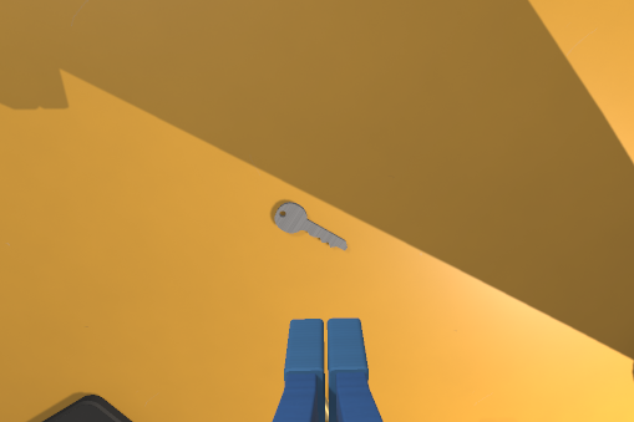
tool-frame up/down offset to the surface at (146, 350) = down 10cm
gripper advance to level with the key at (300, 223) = 11cm
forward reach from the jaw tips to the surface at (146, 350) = 11cm
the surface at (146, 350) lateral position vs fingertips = left 12cm
